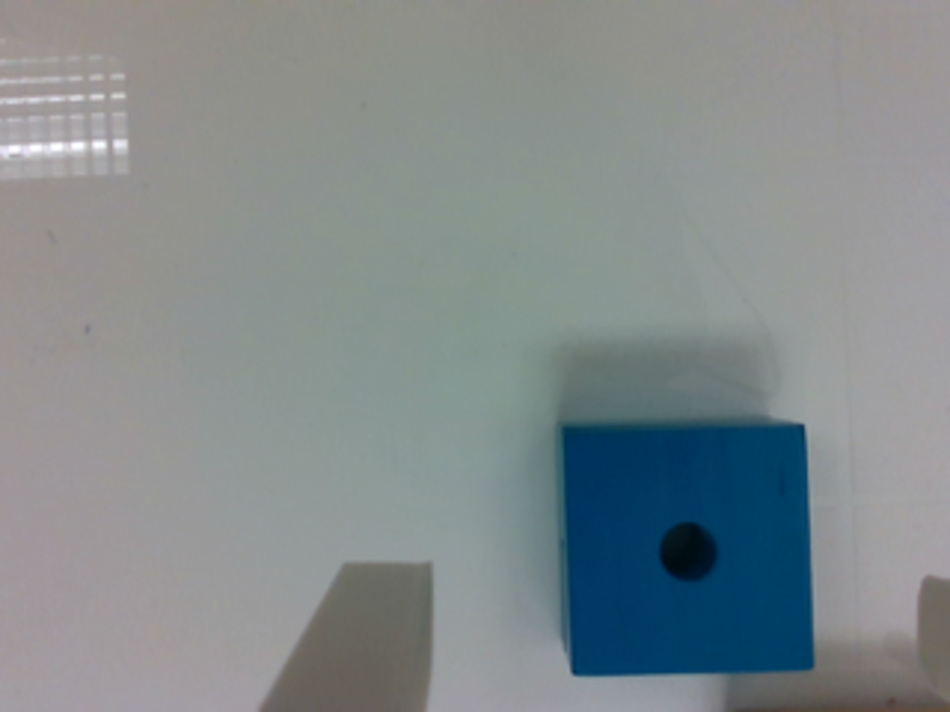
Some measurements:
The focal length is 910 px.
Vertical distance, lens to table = 28.4 centimeters
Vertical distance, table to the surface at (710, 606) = 2.7 centimeters
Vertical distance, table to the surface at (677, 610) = 2.7 centimeters
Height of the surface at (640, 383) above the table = 0.0 centimeters
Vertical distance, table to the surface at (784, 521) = 2.8 centimeters
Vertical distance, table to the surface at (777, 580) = 2.8 centimeters
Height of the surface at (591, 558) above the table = 2.7 centimeters
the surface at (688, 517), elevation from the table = 2.7 centimeters
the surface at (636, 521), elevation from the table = 2.7 centimeters
